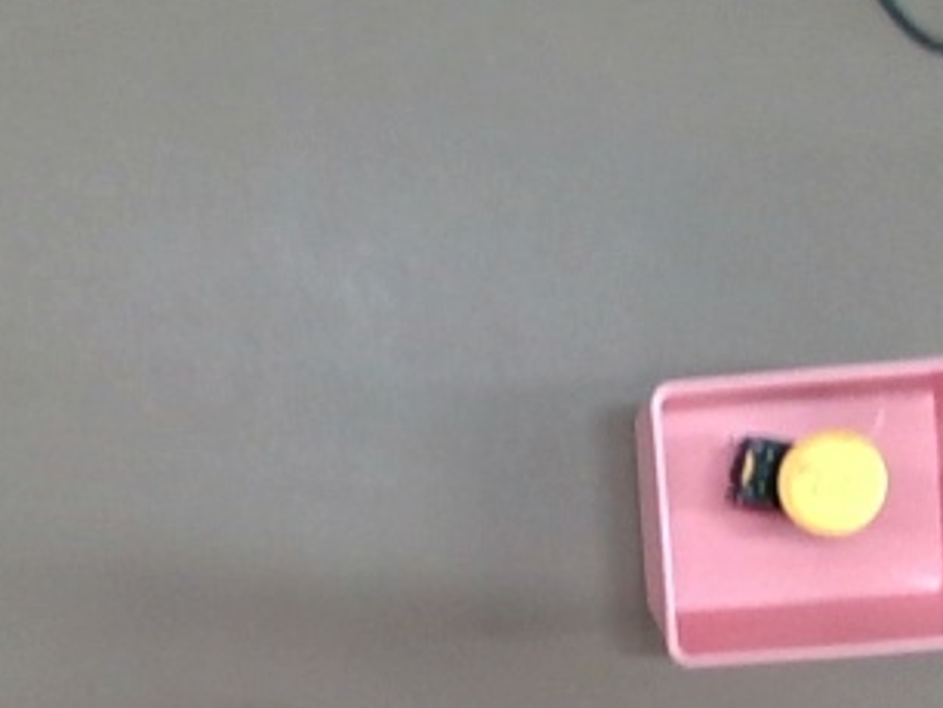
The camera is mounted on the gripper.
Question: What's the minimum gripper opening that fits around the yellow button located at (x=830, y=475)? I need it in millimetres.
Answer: 39 mm

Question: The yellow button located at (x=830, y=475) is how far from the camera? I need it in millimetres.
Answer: 436 mm

